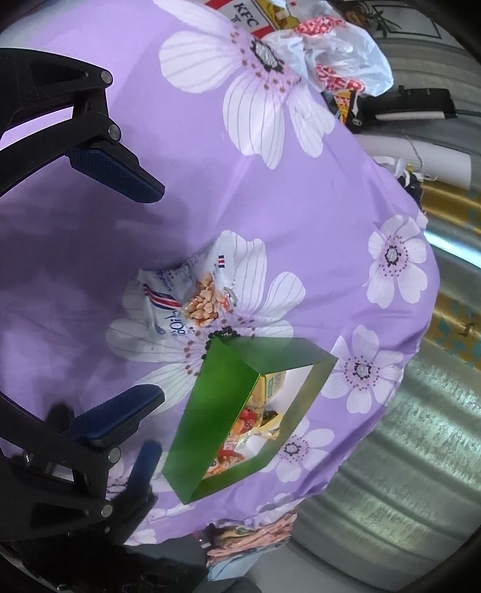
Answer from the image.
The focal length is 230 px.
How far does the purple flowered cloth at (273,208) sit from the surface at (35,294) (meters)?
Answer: 0.199 m
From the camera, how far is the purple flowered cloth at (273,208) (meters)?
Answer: 0.194 m
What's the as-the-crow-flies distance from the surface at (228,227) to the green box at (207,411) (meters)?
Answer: 0.172 m
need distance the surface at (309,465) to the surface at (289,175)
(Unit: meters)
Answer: 0.665 m
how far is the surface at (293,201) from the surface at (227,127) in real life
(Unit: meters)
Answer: 0.104 m
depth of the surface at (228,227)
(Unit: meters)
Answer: 0.172 m
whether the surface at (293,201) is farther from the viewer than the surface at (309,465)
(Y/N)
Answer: N
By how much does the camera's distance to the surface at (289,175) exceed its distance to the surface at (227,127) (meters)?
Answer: 0.054 m
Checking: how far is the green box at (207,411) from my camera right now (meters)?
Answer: 0.203 m
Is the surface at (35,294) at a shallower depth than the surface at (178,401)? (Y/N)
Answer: Y
